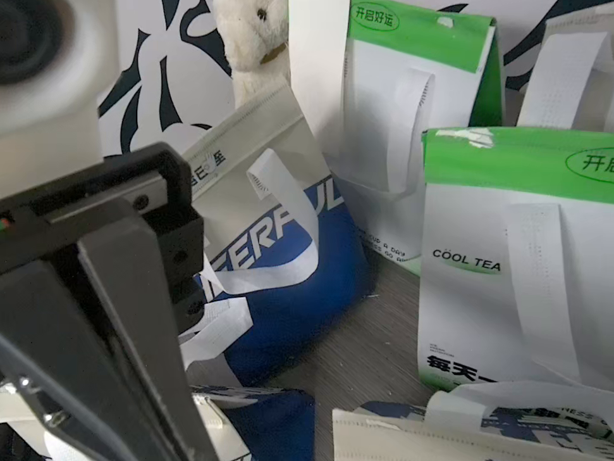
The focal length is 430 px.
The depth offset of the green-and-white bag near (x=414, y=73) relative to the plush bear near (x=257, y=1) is -21.4 cm.
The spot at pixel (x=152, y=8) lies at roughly 69.4 cm from the camera.
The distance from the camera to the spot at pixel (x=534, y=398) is 27.3 cm.
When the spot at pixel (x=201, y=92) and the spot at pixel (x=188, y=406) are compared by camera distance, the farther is the spot at pixel (x=201, y=92).
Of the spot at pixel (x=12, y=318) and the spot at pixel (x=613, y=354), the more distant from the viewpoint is the spot at pixel (x=613, y=354).
